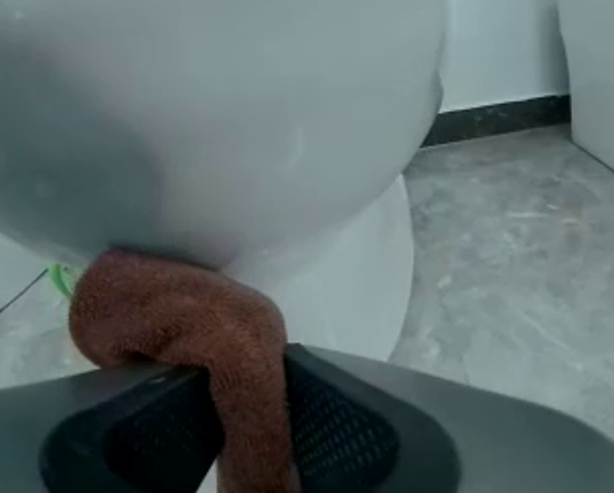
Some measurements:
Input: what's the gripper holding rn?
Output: It's holding a reddish-brown cloth that is up against the white fixture.
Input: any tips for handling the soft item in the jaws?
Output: Keep a firm grip on a bunched part and press lightly while wiping, so it doesn't slip out or let the jaws scrape the glossy surface.
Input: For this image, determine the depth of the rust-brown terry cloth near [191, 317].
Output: The camera is 3.3 inches from the rust-brown terry cloth near [191, 317].
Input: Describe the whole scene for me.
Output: The view looks down at a large, glossy white curved fixture, probably a toilet, standing on grey marbled tile. Dark gripper jaws come in from the bottom, with a brown towel-like item between them and the fixture. A white wall with a dark baseboard is at the upper right, next to part of another white object.
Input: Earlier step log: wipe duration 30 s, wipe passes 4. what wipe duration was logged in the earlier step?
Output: The logged wipe duration was 30 s.
